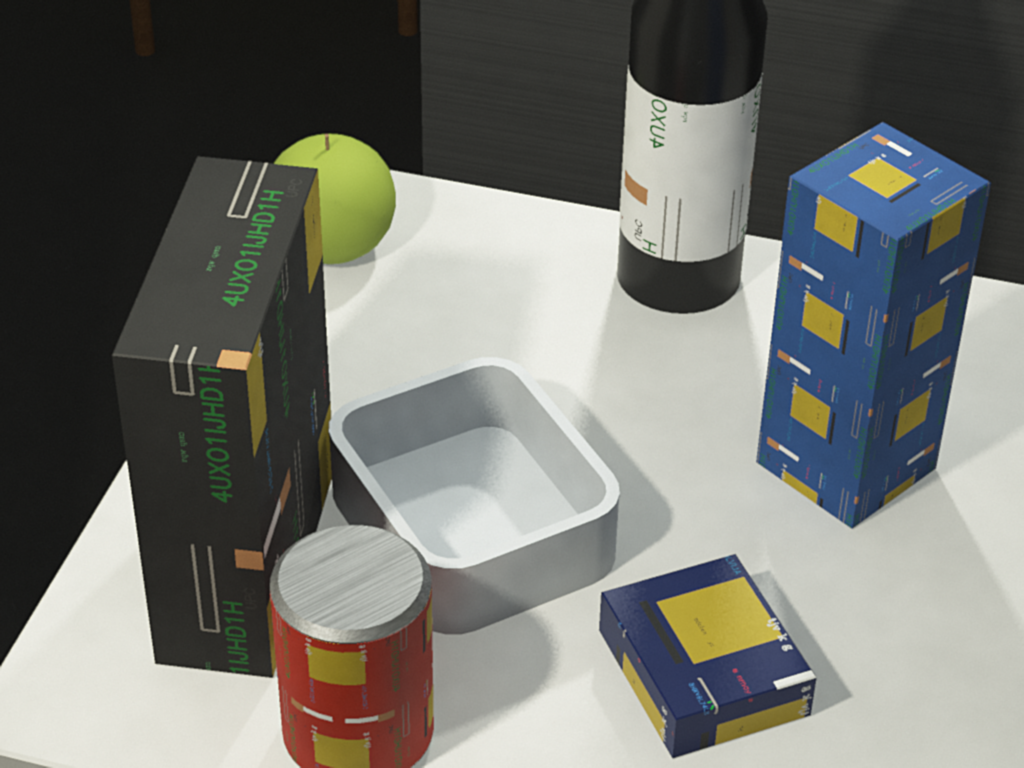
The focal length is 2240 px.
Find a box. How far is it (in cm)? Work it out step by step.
Position in the image: (868, 320)
Edges: (827, 510), (899, 132)
Size in the image = sqrt((899 - 827)^2 + (510 - 132)^2) = 385 px
Actual size: about 21.1 cm
Depth = focal length * actual size / size in the image = 2240 * 21.1 / 385 = 122.8 cm
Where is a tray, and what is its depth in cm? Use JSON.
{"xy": [478, 489], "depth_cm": 121.9}
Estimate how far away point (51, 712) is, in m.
1.101
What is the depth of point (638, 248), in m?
1.322
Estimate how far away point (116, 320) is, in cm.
275.9
